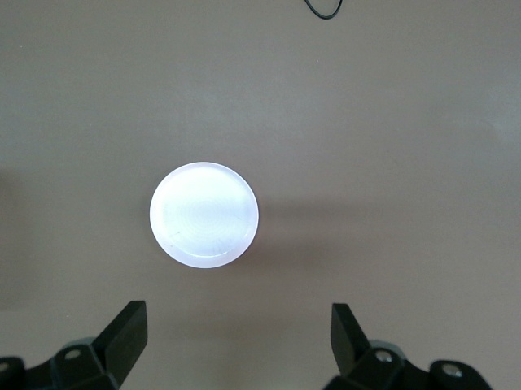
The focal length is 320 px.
Q: The white plate at (204, 214), left or right of the fingertips, and how much?
A: Best guess: 8.6 cm left.
